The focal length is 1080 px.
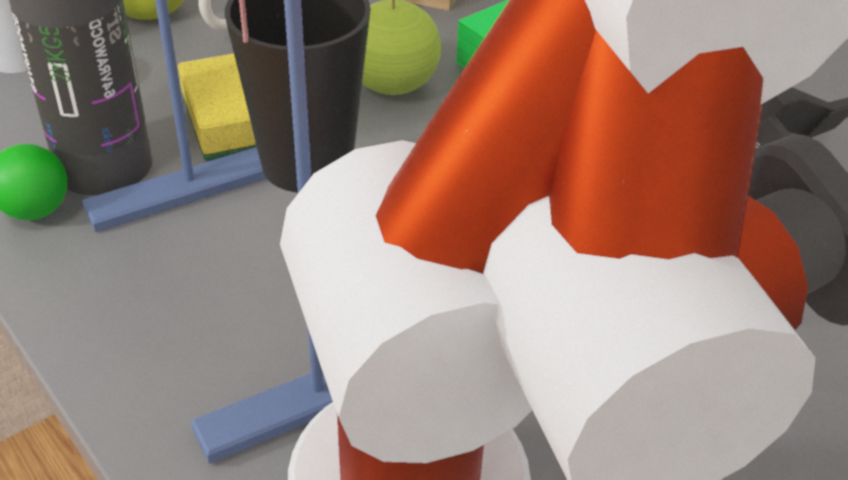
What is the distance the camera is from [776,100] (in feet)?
1.850

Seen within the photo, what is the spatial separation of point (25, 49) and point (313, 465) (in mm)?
369

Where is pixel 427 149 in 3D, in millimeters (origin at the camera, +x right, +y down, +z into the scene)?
(2, -39, 468)

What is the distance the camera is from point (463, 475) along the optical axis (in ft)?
1.885

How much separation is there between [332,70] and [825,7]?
0.280 meters

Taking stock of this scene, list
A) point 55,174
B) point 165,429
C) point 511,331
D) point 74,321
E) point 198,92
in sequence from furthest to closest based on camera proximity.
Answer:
point 198,92
point 55,174
point 74,321
point 165,429
point 511,331

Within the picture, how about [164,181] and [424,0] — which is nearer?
[164,181]

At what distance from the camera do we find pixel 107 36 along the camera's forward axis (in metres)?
0.758

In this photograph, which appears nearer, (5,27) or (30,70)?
(30,70)

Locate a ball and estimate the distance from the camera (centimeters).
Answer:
[30, 182], 77.8 centimeters

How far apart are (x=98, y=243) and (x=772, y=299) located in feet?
1.702

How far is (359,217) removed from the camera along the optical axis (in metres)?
0.496

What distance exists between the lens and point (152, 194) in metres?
0.822

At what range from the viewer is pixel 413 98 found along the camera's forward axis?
942 millimetres

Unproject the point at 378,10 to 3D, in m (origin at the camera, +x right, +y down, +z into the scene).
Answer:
(-0.038, -0.192, 0.905)

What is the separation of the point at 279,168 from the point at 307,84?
72mm

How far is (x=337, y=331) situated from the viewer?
1.552 ft

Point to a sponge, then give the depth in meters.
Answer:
(216, 106), 0.868 meters

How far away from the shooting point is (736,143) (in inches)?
16.23
